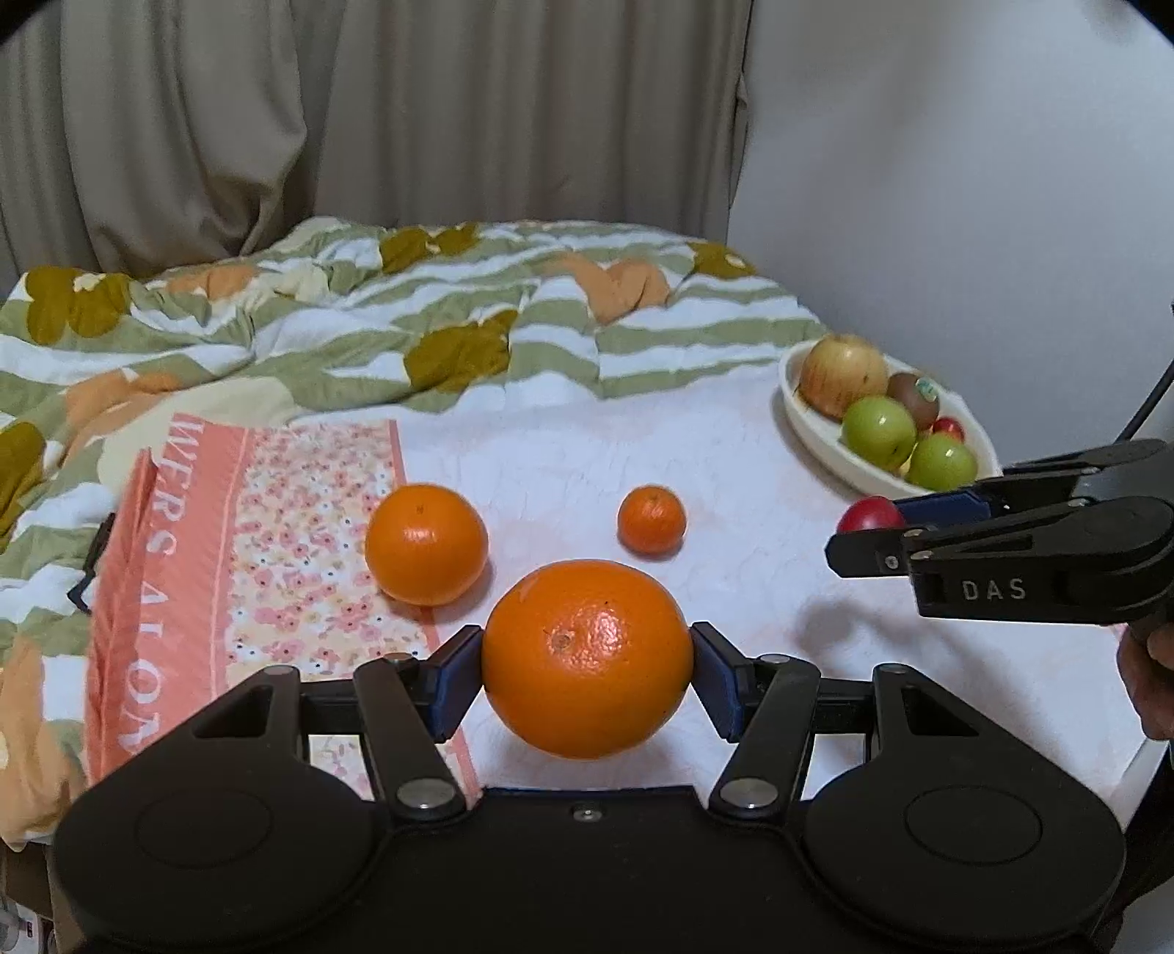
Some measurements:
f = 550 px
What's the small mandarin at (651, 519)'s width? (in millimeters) 37 millimeters.
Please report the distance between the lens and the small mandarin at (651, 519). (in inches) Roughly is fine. 11 inches.
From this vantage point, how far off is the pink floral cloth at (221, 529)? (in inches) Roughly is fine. 11 inches.
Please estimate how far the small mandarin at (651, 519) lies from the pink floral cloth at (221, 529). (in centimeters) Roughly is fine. 25 centimeters.
